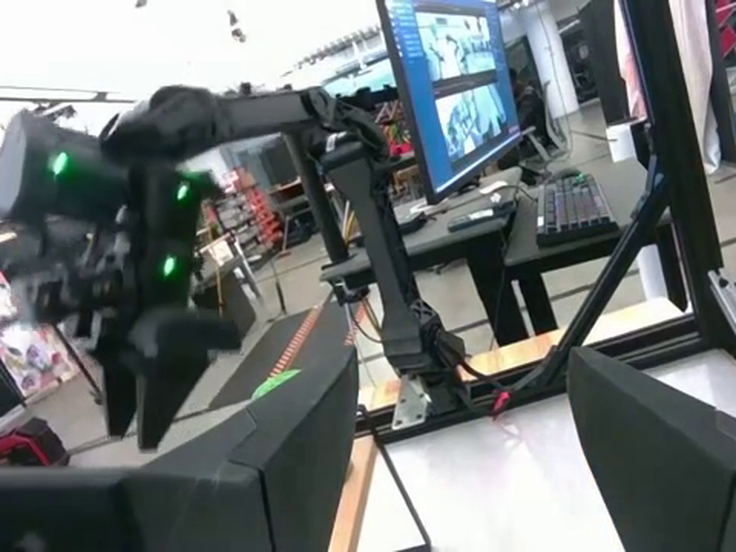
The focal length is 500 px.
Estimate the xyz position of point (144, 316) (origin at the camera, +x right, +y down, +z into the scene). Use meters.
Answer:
(-0.150, 0.028, 0.353)

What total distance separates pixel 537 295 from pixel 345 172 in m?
0.75

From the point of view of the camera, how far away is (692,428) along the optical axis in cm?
6.4

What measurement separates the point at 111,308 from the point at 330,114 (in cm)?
29.5

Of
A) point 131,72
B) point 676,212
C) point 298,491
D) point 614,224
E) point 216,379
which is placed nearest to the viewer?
point 298,491

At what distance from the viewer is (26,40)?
12.096ft

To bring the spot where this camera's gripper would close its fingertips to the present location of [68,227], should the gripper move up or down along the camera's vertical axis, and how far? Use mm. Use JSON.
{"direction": "up", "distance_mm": 53}

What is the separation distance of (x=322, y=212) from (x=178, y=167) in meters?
0.66

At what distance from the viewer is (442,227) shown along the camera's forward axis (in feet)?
3.69

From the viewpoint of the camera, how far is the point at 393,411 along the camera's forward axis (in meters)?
0.73

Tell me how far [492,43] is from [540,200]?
0.43m

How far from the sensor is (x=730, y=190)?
318.1cm

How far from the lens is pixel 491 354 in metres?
0.78

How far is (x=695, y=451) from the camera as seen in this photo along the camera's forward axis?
2.36 inches

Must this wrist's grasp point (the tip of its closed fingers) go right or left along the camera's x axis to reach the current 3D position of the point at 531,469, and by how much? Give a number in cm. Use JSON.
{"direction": "right", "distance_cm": 15.9}

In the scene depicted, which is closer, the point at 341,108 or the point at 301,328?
the point at 341,108

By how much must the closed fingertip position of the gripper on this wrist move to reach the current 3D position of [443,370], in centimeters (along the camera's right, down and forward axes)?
(8.1, 10.7, 55.3)

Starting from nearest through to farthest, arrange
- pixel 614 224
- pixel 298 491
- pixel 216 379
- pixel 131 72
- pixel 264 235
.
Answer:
pixel 298 491, pixel 614 224, pixel 216 379, pixel 131 72, pixel 264 235

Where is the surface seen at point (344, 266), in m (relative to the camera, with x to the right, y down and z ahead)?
(-0.050, -0.022, 1.140)

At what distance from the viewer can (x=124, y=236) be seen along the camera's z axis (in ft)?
1.22

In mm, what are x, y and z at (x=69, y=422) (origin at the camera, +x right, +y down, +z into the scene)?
(-2306, 1143, 4089)

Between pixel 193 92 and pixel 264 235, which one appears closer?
pixel 193 92

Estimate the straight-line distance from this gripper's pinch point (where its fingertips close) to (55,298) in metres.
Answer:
0.32

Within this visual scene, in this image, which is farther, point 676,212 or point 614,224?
point 614,224

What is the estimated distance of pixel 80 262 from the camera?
13.94 inches

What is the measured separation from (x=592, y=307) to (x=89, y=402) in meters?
4.66

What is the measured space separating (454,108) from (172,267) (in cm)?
81.2
